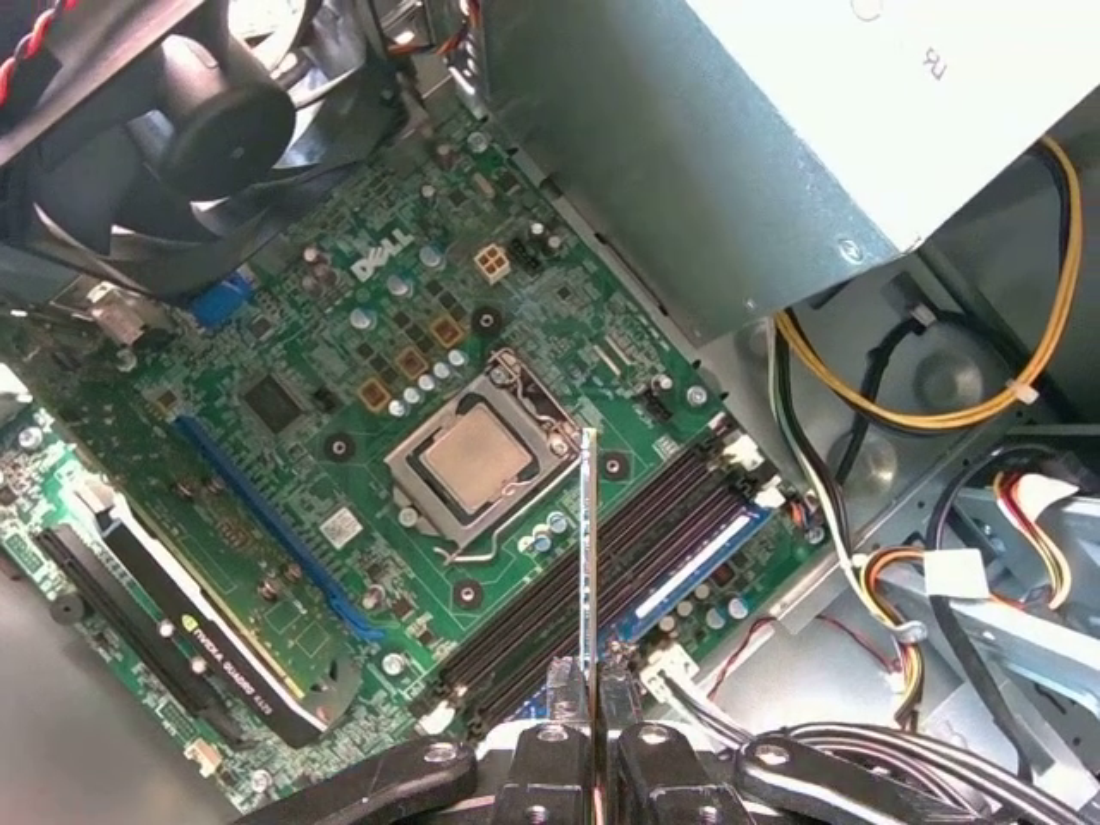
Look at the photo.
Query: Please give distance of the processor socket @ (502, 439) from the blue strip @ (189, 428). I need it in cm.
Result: 11.6 cm
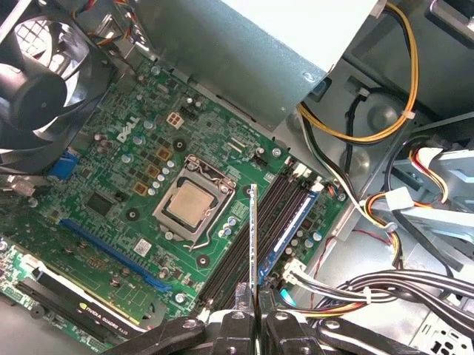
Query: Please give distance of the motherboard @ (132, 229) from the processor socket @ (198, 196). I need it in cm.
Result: 6.6 cm
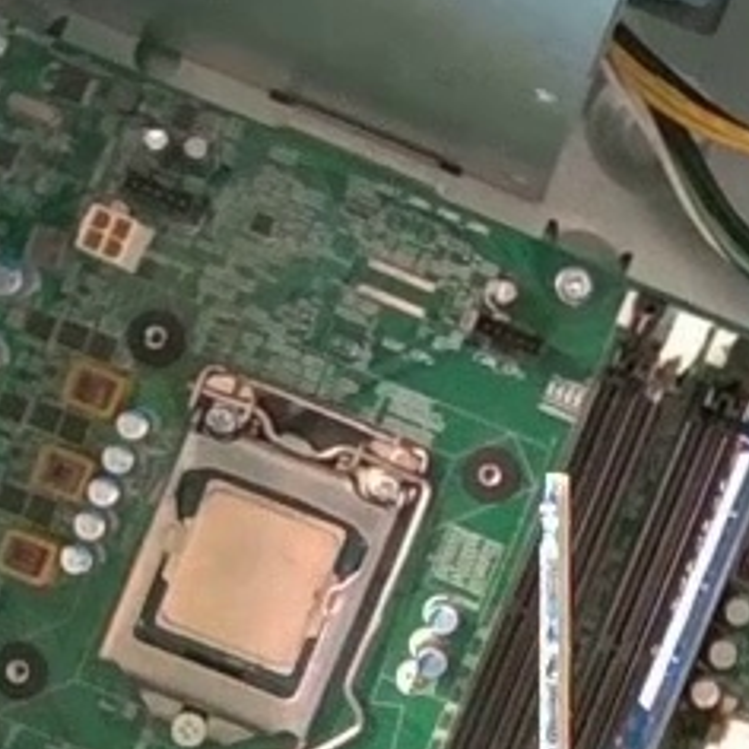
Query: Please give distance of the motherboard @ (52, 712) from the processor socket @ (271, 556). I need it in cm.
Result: 5.7 cm
